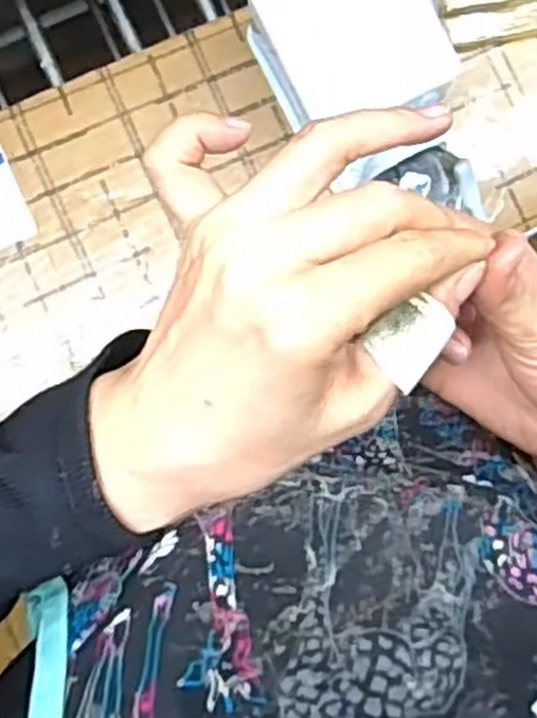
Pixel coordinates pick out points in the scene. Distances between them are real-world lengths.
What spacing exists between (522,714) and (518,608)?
29 millimetres

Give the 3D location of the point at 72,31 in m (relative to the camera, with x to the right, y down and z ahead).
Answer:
(-0.294, -0.490, 1.172)

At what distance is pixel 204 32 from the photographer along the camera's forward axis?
556 millimetres

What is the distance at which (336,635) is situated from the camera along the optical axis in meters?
0.233

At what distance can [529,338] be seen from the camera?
27.4 centimetres

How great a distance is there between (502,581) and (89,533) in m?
0.120

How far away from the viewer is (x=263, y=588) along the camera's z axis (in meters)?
0.233

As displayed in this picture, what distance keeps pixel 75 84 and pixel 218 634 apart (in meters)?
0.453

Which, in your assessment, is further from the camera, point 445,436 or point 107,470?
point 445,436

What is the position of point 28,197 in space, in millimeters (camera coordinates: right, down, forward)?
(-164, -113, 565)

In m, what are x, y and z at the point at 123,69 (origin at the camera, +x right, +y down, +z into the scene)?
(-0.104, -0.206, 0.560)

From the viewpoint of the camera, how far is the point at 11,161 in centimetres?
56.4

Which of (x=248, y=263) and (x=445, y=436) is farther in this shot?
(x=445, y=436)

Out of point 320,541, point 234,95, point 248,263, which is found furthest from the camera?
point 234,95

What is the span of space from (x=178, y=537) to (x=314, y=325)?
0.084m

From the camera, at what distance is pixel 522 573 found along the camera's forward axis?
0.765ft

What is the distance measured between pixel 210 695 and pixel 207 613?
18 mm

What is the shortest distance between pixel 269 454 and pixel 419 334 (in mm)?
54

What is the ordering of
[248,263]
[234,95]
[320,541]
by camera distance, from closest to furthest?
[248,263], [320,541], [234,95]

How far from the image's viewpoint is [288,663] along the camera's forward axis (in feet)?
0.740

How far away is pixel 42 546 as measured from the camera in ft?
0.862

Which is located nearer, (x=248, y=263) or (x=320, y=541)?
(x=248, y=263)

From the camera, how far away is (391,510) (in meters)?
0.248
